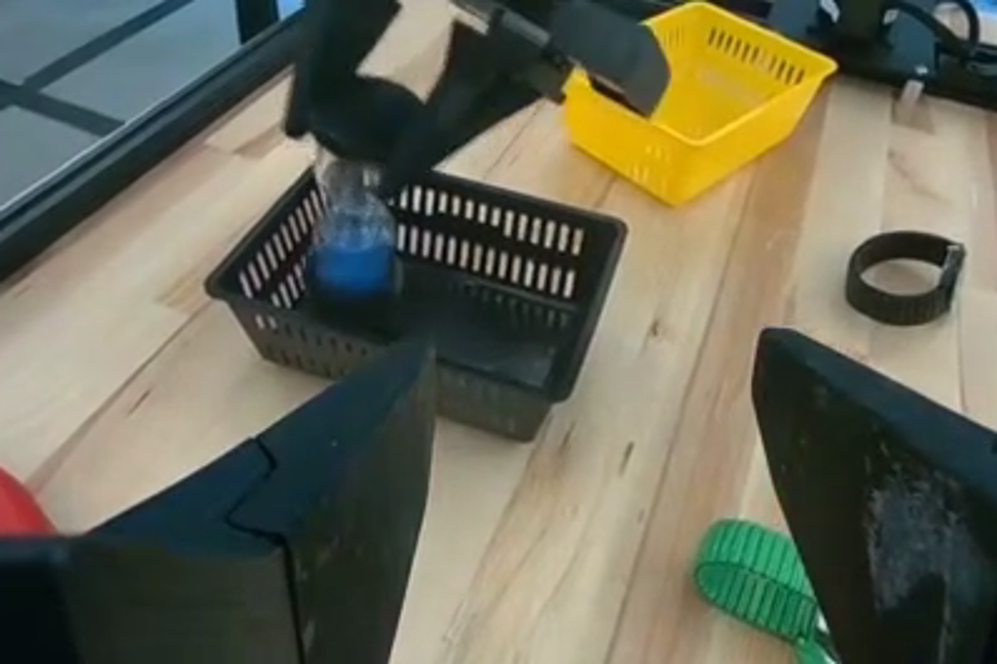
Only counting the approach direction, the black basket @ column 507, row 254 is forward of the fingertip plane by 274 mm.
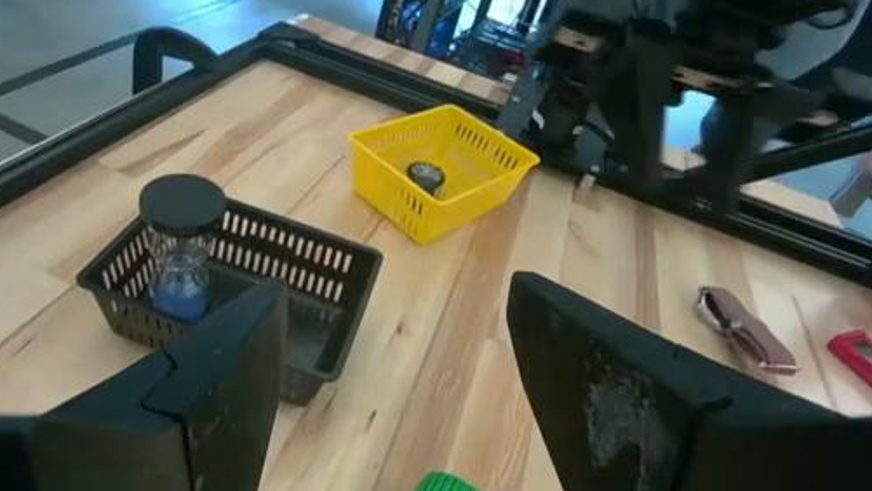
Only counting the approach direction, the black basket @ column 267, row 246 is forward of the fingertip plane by 262 mm.
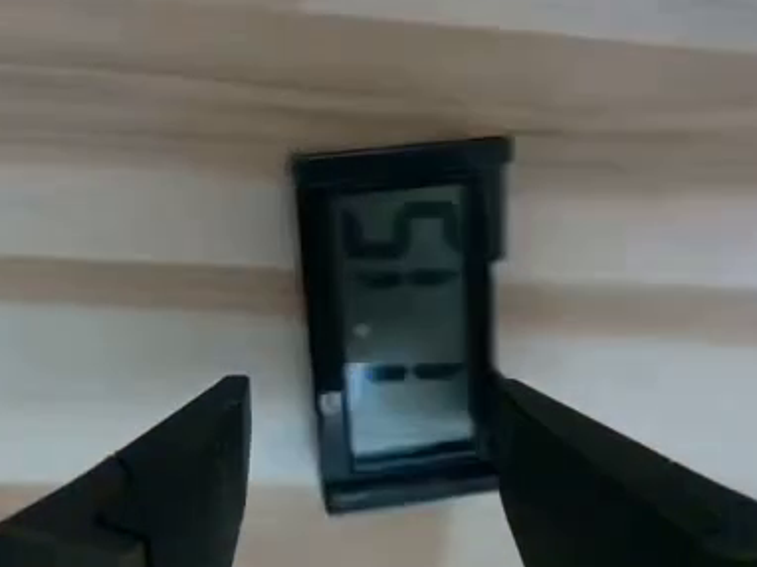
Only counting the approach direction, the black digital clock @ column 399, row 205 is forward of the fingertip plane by 11 mm.
